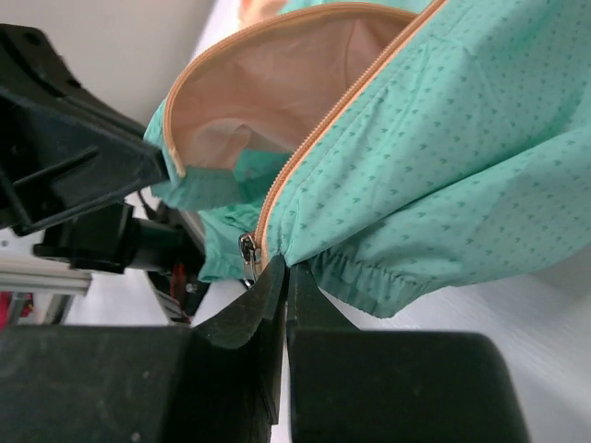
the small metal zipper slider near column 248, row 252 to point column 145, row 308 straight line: 434 mm
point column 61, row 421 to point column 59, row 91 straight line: 194 mm
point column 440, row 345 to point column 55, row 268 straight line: 761 mm
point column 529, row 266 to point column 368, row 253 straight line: 67 mm
